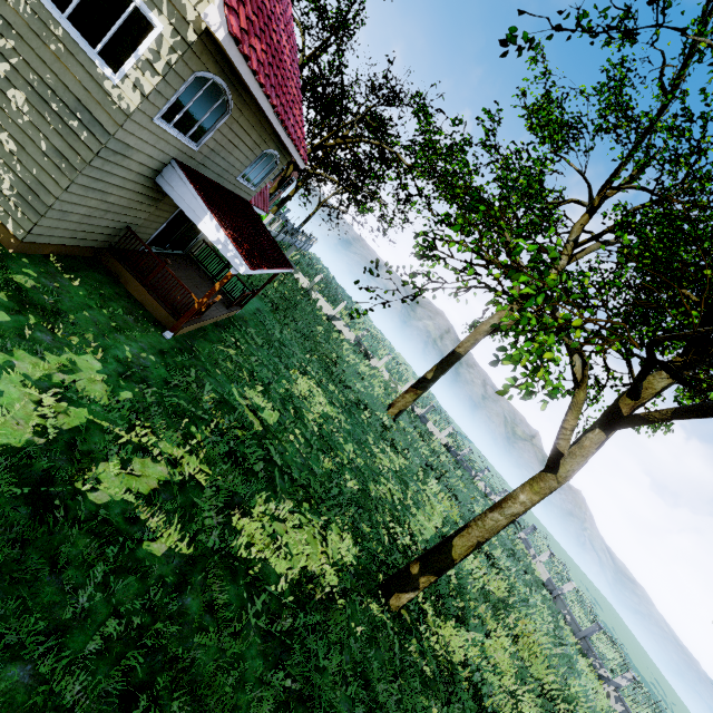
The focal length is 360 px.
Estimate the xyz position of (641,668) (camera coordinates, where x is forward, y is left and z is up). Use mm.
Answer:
(47656, -38051, -41774)

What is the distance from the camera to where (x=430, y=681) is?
9.33m

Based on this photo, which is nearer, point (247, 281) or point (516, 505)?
point (516, 505)

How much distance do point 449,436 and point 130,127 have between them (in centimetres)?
4188

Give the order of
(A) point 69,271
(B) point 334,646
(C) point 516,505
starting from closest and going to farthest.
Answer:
(B) point 334,646 → (A) point 69,271 → (C) point 516,505

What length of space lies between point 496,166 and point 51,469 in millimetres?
23048

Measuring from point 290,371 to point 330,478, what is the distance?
5634mm

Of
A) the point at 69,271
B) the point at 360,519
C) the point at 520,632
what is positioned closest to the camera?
the point at 69,271

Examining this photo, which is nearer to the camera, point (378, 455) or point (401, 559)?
point (401, 559)

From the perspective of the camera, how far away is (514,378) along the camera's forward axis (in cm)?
695

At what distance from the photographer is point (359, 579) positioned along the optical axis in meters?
9.79

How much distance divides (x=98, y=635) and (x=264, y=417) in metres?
7.22

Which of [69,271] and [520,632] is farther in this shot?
[520,632]

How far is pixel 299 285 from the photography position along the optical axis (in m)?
30.8

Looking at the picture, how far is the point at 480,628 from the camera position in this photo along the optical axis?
1330cm

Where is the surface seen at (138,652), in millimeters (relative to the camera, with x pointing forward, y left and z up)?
(4750, 2902, -3941)

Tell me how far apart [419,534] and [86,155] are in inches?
654

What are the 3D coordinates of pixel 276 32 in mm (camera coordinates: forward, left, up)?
(10023, 2240, 9099)

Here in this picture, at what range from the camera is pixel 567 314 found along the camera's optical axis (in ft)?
19.6

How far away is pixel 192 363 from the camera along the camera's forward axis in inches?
403

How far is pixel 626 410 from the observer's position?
9.68 meters

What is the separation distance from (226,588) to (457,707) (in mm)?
7796

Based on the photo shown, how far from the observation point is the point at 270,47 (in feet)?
29.4
